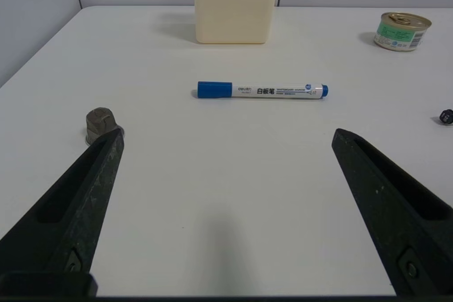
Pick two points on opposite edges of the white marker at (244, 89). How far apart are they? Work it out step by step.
Real size ≈ 14.3 cm
Opposite edges: (197, 89), (327, 90)
Apparent size = √((327 − 197)² + (90 − 89)²) = 130 px
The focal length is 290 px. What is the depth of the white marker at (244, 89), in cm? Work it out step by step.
Depth = focal length × real size ÷ apparent size = 290 × 14.3 ÷ 130 = 31.9 cm
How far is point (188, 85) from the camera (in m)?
0.345
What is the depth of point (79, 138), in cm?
27.3
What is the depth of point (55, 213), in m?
0.080
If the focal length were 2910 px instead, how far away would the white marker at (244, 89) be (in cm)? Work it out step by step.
Depth = focal length × real size ÷ apparent size = 2910 × 14.3 ÷ 130 = 320.1 cm
